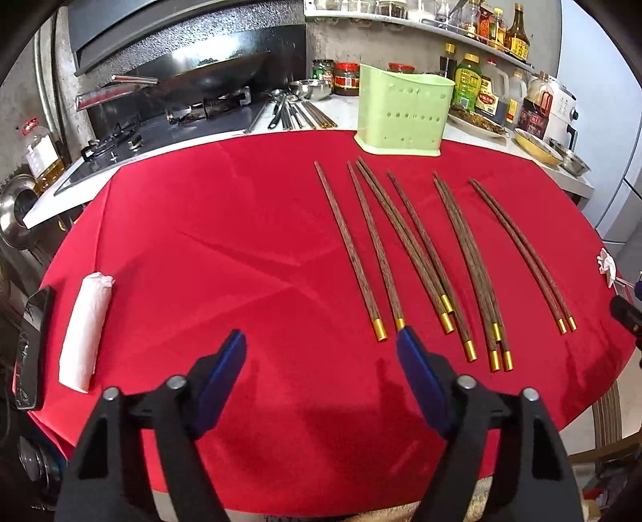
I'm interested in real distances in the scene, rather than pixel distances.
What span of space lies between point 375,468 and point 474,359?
0.10 m

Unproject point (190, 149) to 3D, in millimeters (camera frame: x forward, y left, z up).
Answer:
(382, 247, 230)

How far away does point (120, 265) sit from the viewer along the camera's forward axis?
210 mm

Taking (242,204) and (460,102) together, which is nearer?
(242,204)

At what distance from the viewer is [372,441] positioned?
123mm

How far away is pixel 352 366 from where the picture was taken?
6.09 inches

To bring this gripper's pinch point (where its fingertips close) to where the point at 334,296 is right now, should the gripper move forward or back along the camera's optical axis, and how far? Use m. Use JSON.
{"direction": "forward", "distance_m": 0.058}

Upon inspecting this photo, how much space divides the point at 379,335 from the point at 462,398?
10.2 centimetres

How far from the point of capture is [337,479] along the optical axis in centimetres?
10.8

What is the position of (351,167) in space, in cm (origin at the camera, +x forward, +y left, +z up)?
(30.4, -4.1, 13.6)

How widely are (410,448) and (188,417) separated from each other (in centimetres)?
13.1

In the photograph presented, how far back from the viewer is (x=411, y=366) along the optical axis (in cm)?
9.3

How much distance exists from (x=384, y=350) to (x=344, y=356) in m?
0.03

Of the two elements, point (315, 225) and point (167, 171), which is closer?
point (315, 225)

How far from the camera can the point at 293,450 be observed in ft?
0.39

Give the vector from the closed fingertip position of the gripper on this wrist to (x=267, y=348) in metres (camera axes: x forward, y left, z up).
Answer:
(0.032, 0.036, -0.019)

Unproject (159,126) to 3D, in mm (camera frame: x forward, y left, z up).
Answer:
(528, 481, 429)

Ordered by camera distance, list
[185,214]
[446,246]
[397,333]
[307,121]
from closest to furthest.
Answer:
[397,333]
[446,246]
[185,214]
[307,121]

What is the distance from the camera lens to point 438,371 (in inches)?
3.00

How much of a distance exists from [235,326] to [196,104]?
58.8 cm

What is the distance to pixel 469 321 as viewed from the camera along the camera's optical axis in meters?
0.17

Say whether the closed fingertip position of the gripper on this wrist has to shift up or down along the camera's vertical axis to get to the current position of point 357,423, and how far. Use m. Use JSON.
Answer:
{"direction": "down", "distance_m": 0.060}

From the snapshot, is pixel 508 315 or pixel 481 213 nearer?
pixel 508 315

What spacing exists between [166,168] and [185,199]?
0.14m

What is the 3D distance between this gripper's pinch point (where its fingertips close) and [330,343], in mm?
38

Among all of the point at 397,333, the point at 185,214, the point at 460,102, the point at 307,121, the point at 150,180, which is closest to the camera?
the point at 397,333

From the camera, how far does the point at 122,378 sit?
138 millimetres
